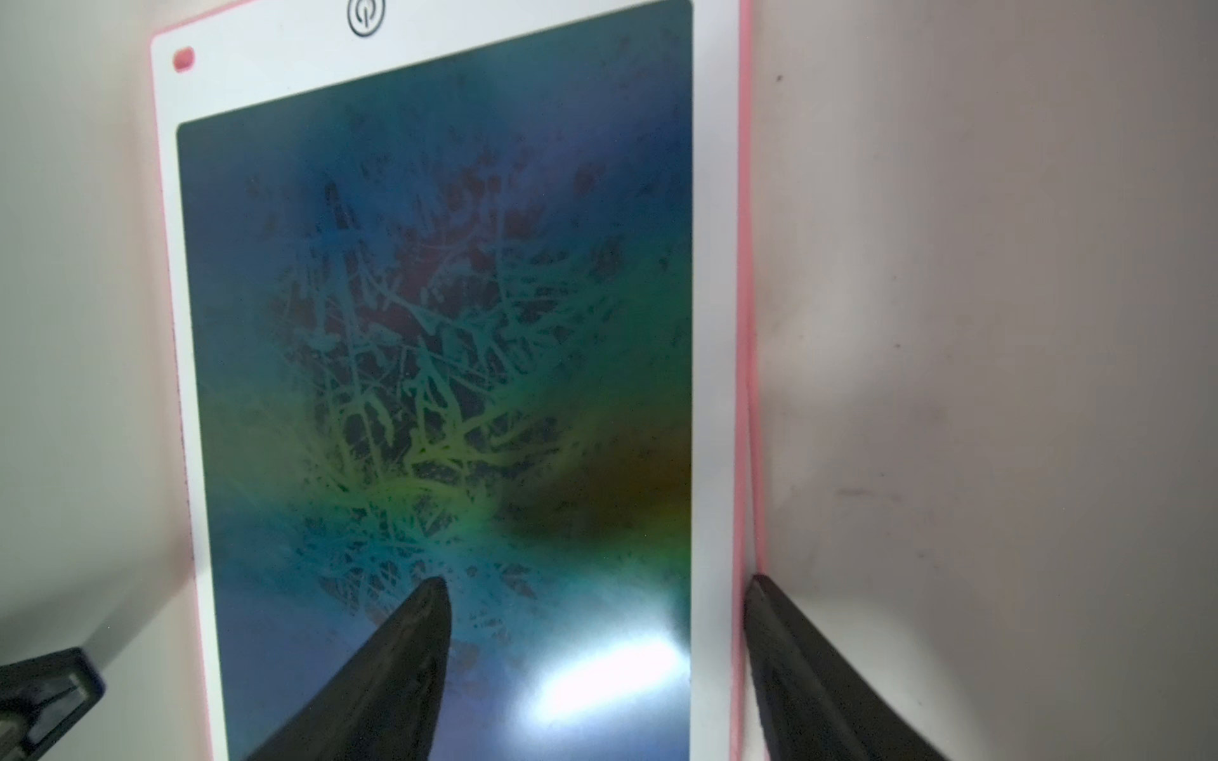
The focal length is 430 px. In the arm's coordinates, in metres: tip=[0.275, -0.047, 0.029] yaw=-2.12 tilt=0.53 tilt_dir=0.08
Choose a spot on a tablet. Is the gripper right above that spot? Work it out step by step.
Tablet: pixel (450, 181)
Going straight down, the gripper lands at: (614, 588)
Gap right in the picture ≈ -0.041 m
Gap up in the picture ≈ 0.093 m
Picture right, in the arm's axes = (cos(yaw), sin(yaw)) = (cos(-2.12), sin(-2.12)) = (-0.522, -0.853)
Picture up, in the arm's axes = (-sin(yaw), cos(yaw)) = (0.853, -0.522)
Move = gap right × picture right + gap up × picture up = -0.041 × (-0.522, -0.853) + 0.093 × (0.853, -0.522) = (0.101, -0.014) m
New position = tip + move = (0.275, -0.047) + (0.101, -0.014) = (0.376, -0.061) m
Distance to move = √(0.101² + (-0.014)²) = 0.102 m
Lined up (within 0.02 m)? 0.102 ≥ 0.02, so no
